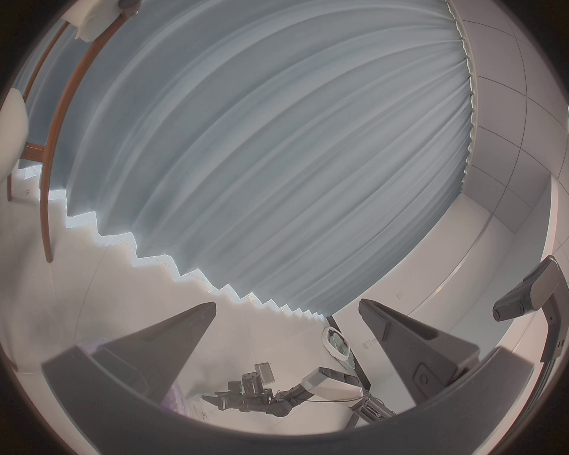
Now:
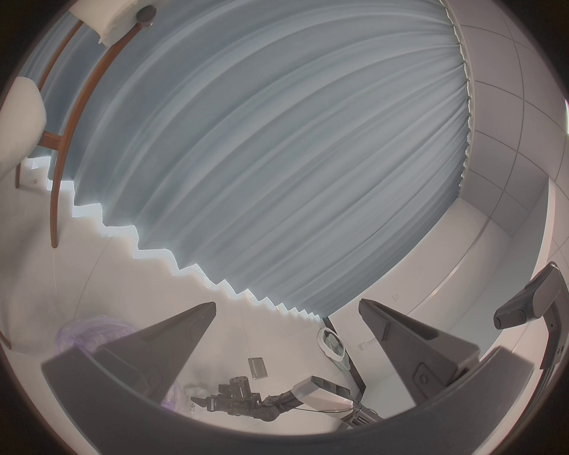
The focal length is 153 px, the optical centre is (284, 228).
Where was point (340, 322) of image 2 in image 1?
[344, 321]
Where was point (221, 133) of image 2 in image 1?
[221, 131]
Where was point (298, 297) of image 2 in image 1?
[302, 298]
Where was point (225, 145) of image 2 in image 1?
[225, 144]
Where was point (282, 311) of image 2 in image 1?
[286, 312]
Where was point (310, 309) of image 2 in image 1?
[314, 309]
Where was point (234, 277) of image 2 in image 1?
[237, 281]
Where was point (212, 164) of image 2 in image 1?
[211, 165]
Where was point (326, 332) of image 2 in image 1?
[331, 332]
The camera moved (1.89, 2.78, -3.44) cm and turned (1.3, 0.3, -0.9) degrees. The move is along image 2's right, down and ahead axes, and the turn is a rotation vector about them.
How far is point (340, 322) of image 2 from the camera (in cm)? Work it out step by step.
In image 1: (344, 321)
Lens distortion: too large to triangulate
Estimated depth ~ 179.0 cm
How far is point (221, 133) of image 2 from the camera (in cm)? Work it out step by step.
In image 1: (221, 131)
Lens distortion: too large to triangulate
Estimated depth ~ 46.8 cm
